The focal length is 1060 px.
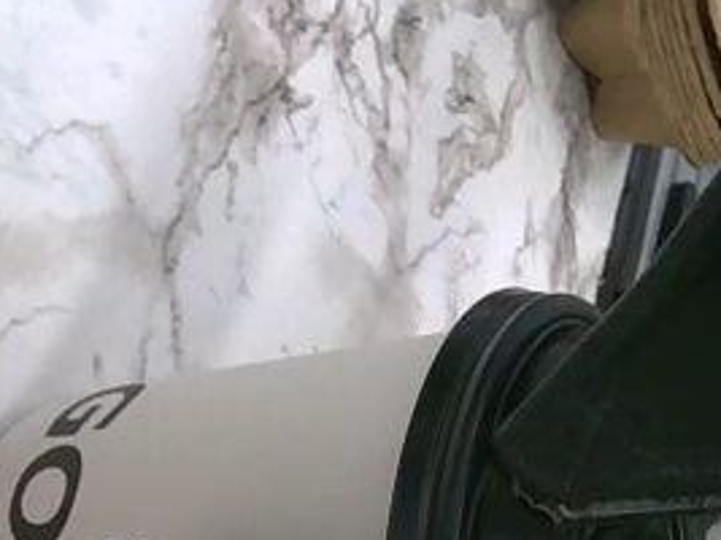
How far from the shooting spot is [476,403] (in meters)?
0.135

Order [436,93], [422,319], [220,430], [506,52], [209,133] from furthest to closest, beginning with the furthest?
[506,52] > [436,93] > [422,319] > [209,133] > [220,430]

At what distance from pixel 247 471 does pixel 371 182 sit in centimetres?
19.0

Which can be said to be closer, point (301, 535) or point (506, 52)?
point (301, 535)

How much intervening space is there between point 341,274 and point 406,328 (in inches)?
1.42

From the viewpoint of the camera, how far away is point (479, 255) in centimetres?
38.2

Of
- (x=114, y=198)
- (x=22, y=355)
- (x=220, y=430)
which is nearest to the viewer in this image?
(x=220, y=430)

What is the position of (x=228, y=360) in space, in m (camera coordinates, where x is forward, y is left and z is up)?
(0.268, 0.033, -0.023)

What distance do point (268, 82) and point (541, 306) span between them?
6.50 inches

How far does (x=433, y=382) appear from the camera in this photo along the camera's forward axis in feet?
0.457

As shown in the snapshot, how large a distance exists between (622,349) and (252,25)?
19.7cm

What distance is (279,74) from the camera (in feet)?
0.993

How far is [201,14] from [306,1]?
0.155 feet

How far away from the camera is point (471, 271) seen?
14.75 inches

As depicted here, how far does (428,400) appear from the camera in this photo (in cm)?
13.7

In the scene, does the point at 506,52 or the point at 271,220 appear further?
the point at 506,52

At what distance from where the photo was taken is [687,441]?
114 mm

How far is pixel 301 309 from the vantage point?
295 millimetres

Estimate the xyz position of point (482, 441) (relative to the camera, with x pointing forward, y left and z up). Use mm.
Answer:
(133, -15, -22)

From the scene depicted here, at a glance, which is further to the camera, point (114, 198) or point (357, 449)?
point (114, 198)

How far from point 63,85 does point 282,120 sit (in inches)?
2.93

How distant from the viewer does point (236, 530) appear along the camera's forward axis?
0.483 ft

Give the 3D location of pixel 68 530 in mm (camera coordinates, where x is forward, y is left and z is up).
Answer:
(175, 49, -44)
